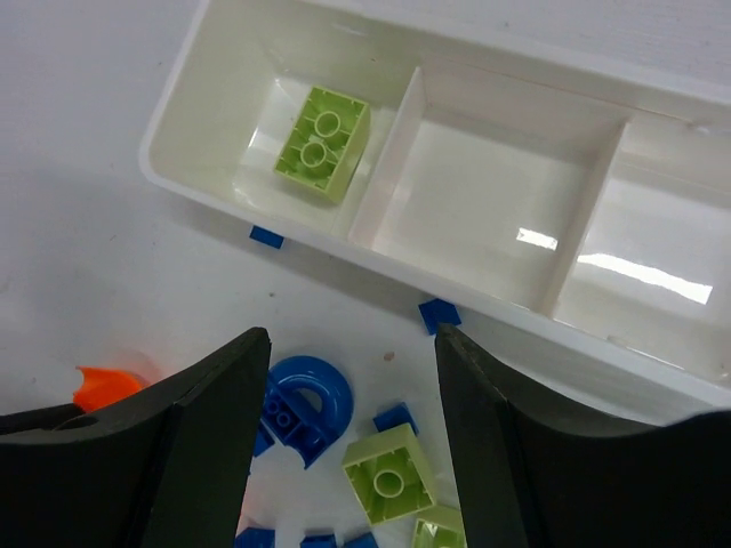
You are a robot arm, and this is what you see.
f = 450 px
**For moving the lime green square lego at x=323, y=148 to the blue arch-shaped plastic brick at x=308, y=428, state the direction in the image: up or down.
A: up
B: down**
B: down

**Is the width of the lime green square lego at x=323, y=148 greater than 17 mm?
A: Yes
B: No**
A: Yes

